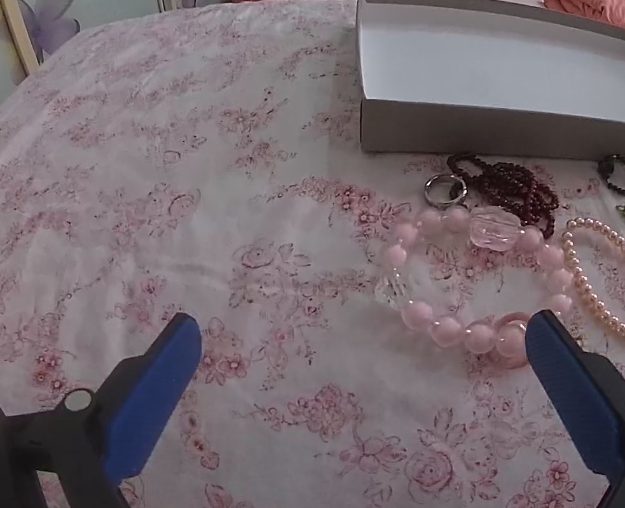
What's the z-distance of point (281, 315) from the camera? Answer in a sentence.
The camera is 15.9 centimetres from point (281, 315).

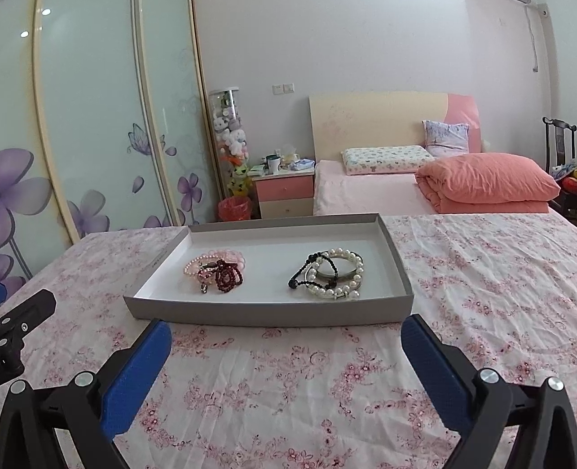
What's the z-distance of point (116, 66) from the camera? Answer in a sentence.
The camera is 108.0 centimetres from point (116, 66).

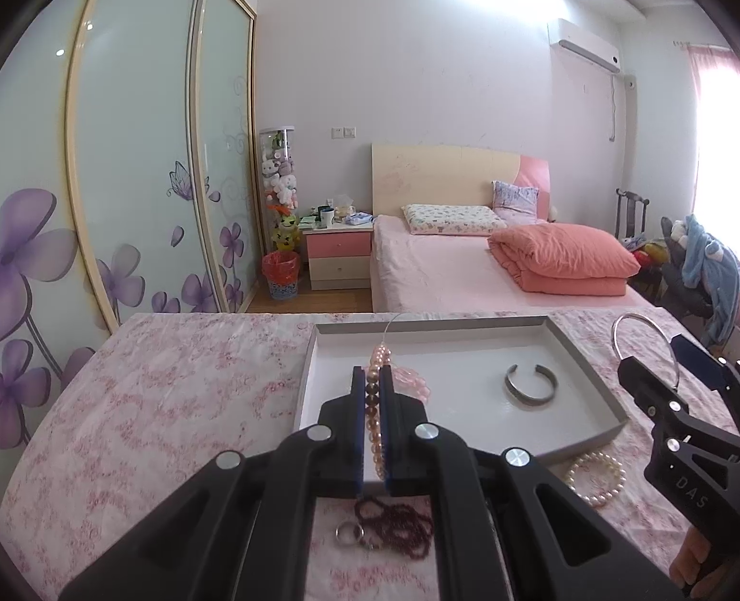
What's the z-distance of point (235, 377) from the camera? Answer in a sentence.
The camera is 31.9 centimetres from point (235, 377).

